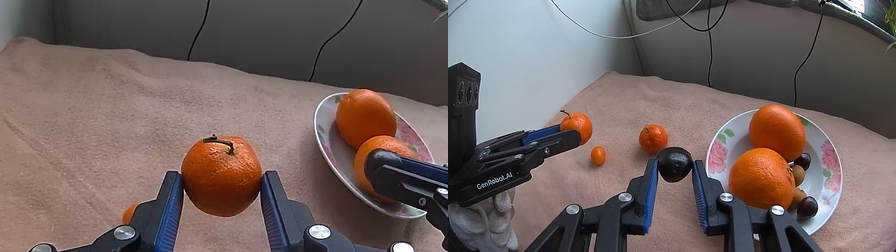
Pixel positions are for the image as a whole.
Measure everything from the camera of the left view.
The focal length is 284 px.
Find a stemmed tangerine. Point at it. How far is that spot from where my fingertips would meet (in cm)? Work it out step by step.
Where the fingertips would meet: pixel (222, 180), depth ≈ 13.1 cm
Stemmed tangerine: pixel (221, 182), depth ≈ 10.8 cm
Ahead = object depth - fingertip depth = 10.8 - 13.1 = -2.3 cm
Right of the fingertips ≈ 0.0 cm
Down from the fingertips ≈ -0.5 cm
Total distance = √(ahead² + right² + down²) = √((-2.3)² + 0.0² + (-0.5)²) = 2.4 cm
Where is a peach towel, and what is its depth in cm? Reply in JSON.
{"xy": [52, 122], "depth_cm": 23.1}
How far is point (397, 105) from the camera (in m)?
0.415
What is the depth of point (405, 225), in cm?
23.5
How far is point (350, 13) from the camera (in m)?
0.469
